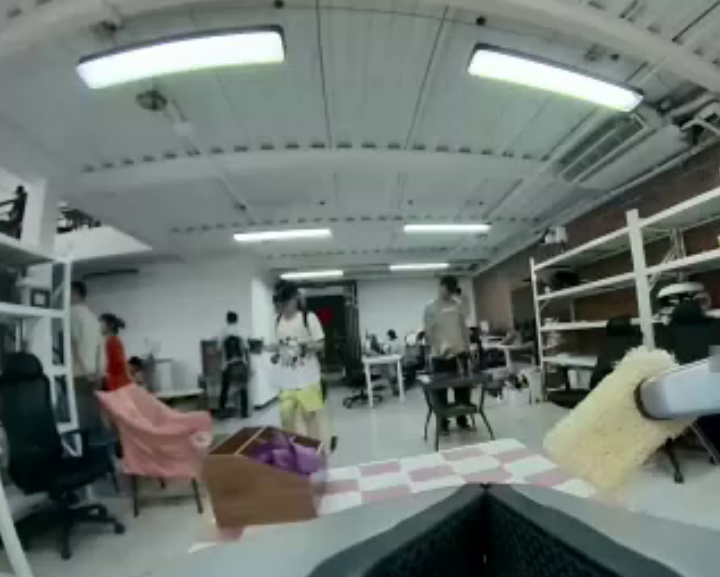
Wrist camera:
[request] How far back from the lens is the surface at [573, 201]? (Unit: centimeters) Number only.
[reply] 419.9
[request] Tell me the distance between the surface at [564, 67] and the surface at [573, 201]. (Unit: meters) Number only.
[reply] 3.207
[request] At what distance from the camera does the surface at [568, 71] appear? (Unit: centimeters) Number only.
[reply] 159.1
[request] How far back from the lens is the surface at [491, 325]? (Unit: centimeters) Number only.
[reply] 561.3
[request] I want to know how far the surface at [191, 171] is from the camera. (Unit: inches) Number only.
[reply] 138.0
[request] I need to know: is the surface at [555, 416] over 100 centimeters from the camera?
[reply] yes
